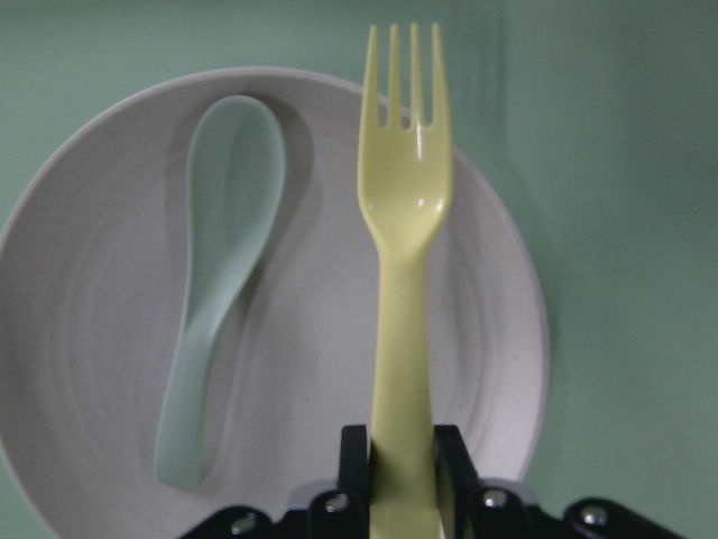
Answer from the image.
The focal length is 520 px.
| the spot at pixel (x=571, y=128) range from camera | 19.0 cm |
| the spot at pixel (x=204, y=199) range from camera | 18.8 cm |
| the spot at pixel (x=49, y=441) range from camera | 19.2 cm |
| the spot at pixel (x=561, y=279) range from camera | 19.5 cm |
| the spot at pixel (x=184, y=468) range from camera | 20.6 cm |
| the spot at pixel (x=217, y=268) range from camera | 19.2 cm |
